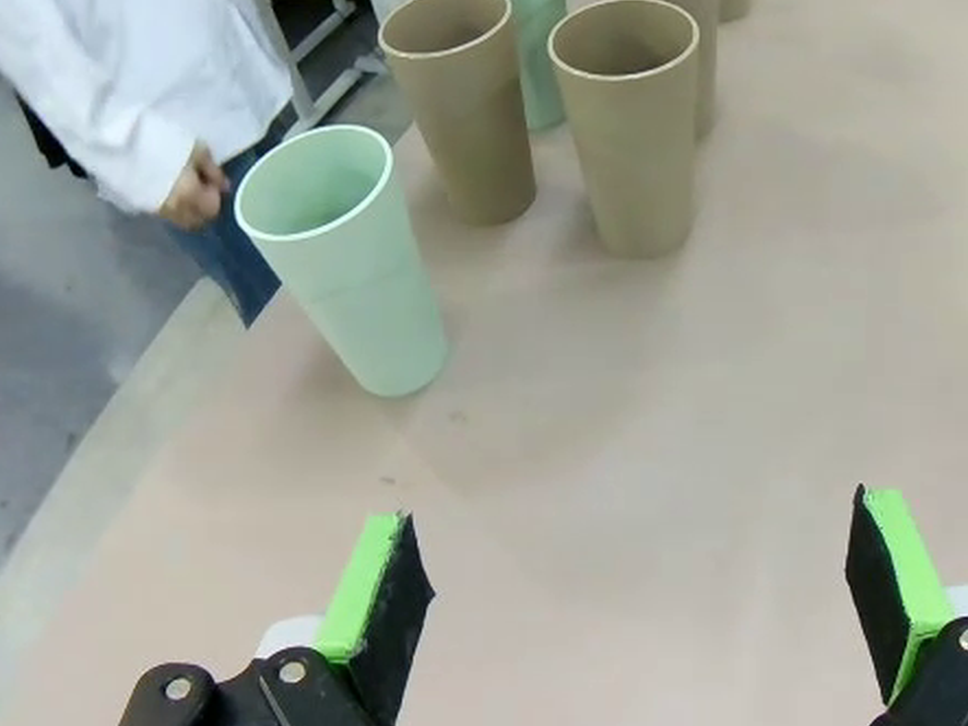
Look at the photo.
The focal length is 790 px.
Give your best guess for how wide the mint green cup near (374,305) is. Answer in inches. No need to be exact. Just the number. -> 3
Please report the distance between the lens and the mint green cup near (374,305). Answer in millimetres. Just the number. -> 428
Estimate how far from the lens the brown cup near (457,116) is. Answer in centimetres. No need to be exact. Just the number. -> 50
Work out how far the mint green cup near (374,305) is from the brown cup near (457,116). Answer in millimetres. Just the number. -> 145
